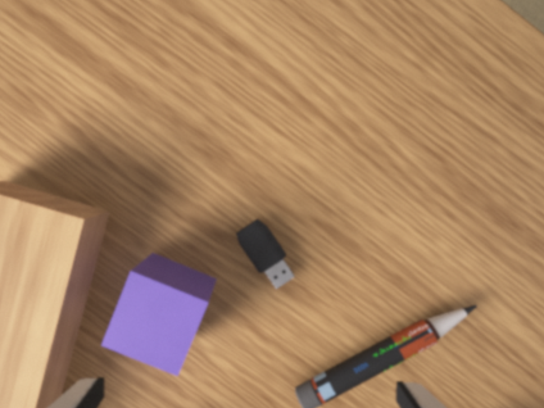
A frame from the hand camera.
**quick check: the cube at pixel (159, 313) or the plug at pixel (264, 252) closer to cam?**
cube

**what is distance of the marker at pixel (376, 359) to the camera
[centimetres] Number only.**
21.2

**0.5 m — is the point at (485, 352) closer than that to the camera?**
yes

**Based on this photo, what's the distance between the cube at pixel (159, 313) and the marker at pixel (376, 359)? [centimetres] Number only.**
11.6

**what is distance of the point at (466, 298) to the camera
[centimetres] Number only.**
22.5

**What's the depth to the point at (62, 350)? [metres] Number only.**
0.202

